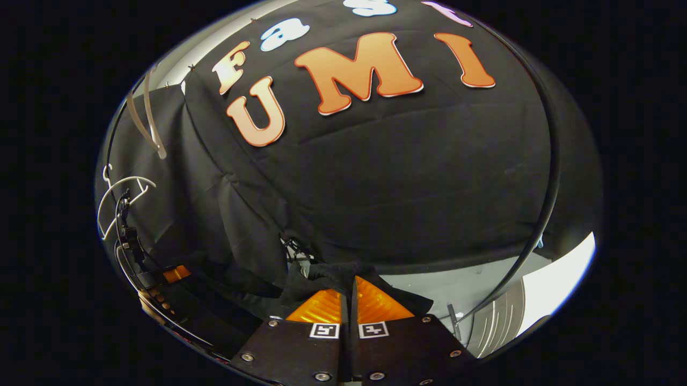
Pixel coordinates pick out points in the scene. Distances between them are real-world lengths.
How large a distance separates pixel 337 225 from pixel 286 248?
1.582 ft

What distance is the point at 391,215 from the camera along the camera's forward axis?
0.810 meters

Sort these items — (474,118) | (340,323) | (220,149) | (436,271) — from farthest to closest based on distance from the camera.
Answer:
(436,271), (220,149), (474,118), (340,323)

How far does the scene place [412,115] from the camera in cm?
50.6

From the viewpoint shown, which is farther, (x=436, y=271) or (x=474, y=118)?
(x=436, y=271)

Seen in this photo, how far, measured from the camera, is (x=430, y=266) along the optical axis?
1002 mm

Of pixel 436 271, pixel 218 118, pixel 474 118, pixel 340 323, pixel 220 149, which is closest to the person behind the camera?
pixel 340 323

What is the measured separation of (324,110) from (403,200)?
1.758 ft

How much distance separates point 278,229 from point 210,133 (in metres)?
0.846

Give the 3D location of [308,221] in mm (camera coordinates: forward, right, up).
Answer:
(1039, -230, -174)

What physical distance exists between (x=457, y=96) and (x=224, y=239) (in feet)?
4.654

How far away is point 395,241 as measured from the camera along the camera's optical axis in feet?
3.020

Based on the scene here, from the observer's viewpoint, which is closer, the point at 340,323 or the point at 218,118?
the point at 340,323

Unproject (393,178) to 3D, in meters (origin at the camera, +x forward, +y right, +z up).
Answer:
(0.680, 0.196, 0.087)

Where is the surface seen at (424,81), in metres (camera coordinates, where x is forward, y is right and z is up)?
(0.416, 0.276, 0.454)

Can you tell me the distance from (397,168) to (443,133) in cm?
24.3

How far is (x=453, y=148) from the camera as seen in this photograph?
529 mm

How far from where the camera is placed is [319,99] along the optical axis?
539 mm

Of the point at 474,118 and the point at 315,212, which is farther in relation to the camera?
the point at 315,212

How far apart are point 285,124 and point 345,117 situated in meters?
0.267

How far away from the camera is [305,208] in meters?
0.957

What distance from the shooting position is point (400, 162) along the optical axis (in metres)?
0.627

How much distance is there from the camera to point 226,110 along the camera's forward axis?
62.3cm
